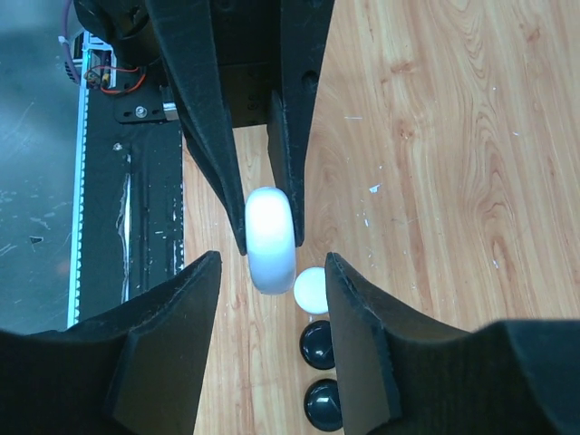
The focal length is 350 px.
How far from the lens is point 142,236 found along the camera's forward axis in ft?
1.326

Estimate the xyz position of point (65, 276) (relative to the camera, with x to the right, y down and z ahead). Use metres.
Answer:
(-0.249, 0.069, 0.393)

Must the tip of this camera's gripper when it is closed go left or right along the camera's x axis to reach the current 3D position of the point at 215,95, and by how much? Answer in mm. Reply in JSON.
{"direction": "left", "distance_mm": 23}

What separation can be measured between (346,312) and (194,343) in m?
0.048

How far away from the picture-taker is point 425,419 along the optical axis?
0.177 feet

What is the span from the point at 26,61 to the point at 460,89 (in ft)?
1.833

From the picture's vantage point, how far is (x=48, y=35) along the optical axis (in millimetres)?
460

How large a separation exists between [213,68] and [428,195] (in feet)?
1.110

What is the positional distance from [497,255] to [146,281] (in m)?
0.399

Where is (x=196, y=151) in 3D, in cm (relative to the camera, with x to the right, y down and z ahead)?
(-5.2, -3.6, 20.0)

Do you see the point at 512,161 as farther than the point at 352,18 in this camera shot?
No

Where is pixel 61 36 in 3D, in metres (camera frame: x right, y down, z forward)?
(-0.289, -0.228, 0.445)

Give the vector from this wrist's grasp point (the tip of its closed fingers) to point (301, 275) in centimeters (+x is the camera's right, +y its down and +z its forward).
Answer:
(2.1, 4.5, 23.1)

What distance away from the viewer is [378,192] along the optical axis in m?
0.415

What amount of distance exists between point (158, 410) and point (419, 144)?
417 millimetres

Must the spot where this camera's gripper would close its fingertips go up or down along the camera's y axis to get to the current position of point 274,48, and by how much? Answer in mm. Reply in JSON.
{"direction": "up", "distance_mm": 93}

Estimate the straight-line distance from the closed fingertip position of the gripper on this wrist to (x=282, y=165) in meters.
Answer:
0.047

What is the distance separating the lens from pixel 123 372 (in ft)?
0.202

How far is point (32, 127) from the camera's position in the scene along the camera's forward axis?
432mm

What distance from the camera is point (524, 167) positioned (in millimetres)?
420

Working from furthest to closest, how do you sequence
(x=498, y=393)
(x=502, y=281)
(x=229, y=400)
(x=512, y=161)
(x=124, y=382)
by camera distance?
(x=512, y=161) > (x=502, y=281) > (x=229, y=400) > (x=124, y=382) > (x=498, y=393)

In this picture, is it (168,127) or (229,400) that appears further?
(168,127)

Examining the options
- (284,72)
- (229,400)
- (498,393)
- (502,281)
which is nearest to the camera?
(498,393)

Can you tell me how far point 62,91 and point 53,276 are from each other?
0.232 metres

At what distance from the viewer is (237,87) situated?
0.177 m

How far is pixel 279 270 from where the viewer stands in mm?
146
